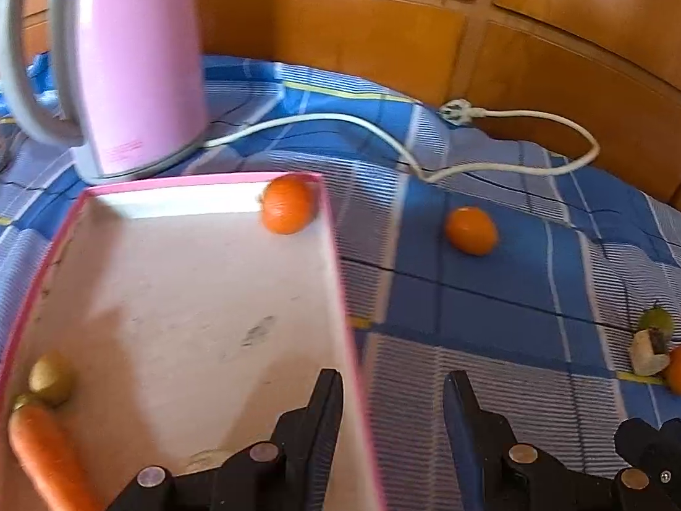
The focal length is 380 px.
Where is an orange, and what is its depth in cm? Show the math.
Location: (471, 230)
Edge pixels: (452, 211), (490, 250)
Span in the image = √((490 − 452)² + (250 − 211)²) = 54 px
True span ≈ 4.0 cm
Distance = focal length × true span / span in the image = 380 × 4.0 / 54 = 28.1 cm
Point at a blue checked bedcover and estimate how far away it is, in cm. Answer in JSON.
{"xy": [540, 317], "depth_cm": 25.4}
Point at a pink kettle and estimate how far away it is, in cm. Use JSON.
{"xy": [128, 118], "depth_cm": 22.3}
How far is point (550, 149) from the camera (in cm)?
44.4
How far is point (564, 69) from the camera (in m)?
0.369
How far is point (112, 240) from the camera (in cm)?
21.4
